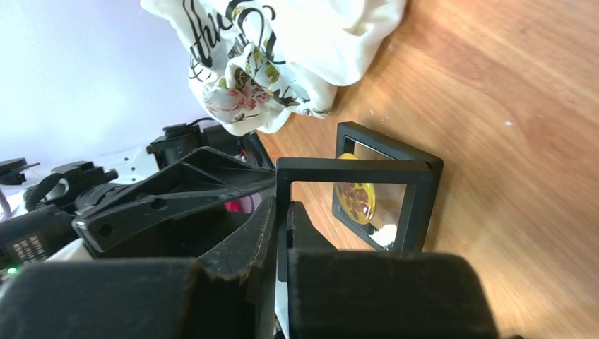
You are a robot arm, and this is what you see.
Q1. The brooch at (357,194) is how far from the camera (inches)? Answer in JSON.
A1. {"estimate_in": 6.5}

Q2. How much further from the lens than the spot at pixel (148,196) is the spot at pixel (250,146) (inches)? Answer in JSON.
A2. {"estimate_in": 12.0}

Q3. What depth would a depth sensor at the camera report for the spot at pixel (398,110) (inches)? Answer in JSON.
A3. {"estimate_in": 6.3}

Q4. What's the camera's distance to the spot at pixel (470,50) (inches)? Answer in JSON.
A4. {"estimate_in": 4.5}

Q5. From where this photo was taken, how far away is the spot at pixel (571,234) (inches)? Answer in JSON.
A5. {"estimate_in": 3.9}

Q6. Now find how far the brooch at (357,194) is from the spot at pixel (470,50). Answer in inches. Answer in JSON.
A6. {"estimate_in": 3.4}

